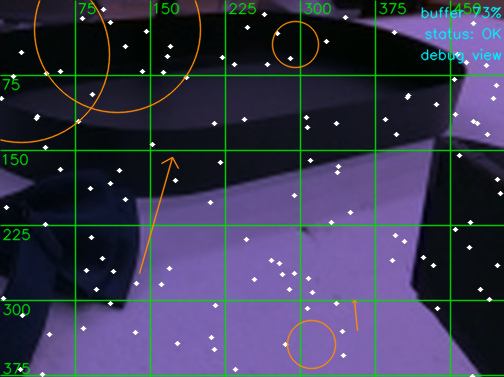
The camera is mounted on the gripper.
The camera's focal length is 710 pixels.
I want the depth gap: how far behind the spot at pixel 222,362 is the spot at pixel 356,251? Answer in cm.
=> 7.2 centimetres.
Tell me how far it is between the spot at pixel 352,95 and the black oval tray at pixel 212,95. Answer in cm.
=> 9.1 centimetres.
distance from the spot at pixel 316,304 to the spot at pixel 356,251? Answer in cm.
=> 4.2 centimetres.
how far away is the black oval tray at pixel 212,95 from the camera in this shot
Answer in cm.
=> 41.0 centimetres.
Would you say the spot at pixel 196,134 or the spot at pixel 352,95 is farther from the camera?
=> The spot at pixel 352,95.
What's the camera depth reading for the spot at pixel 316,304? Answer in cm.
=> 24.4 centimetres.
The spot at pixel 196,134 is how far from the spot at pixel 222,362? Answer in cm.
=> 10.6 centimetres.
